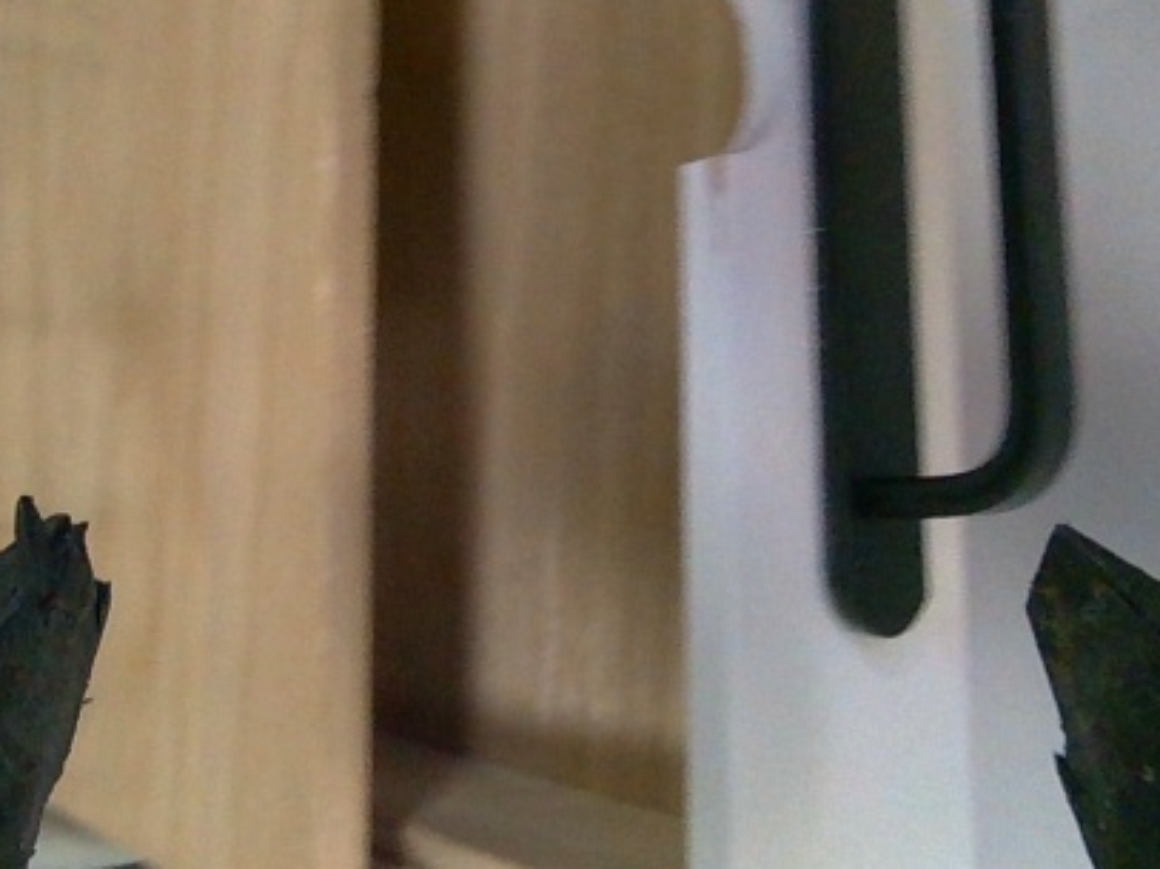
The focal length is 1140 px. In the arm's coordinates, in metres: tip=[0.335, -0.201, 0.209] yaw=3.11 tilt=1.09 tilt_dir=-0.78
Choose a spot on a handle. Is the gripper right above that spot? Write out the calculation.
Handle: pixel (876, 599)
Going straight down, the gripper lands at: (916, 551)
Offset right in the picture: about -0.038 m
Offset up in the picture: about -0.010 m
Picture right, in the arm's axes = (cos(yaw), sin(yaw)) = (cos(3.11), sin(3.11)) = (-1.000, 0.032)
Picture up, in the arm's axes = (-sin(yaw), cos(yaw)) = (-0.032, -1.000)
Move = offset right * picture right + offset up * picture up = -0.038 * (-1.000, 0.032) + (-0.010) * (-0.032, -1.000) = (0.038, 0.009) m
New position = tip + move = (0.335, -0.201) + (0.038, 0.009) = (0.373, -0.192) m
Distance to move = sqrt(0.038^2 + 0.009^2) = 0.039 m
Lined up (within 0.02 m)? 0.039 >= 0.02, so no
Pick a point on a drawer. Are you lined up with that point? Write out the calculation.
Drawer: pixel (363, 49)
Going straight down, the gripper lands at: (916, 551)
Offset right in the picture: about -0.132 m
Offset up in the picture: about 0.105 m
Picture right, in the arm's axes = (cos(yaw), sin(yaw)) = (cos(3.11), sin(3.11)) = (-1.000, 0.032)
Picture up, in the arm's axes = (-sin(yaw), cos(yaw)) = (-0.032, -1.000)
Move = offset right * picture right + offset up * picture up = -0.132 * (-1.000, 0.032) + 0.105 * (-0.032, -1.000) = (0.129, -0.109) m
New position = tip + move = (0.335, -0.201) + (0.129, -0.109) = (0.464, -0.310) m
Distance to move = sqrt(0.129^2 + (-0.109)^2) = 0.169 m
Lined up (within 0.02 m)? 0.169 >= 0.02, so no
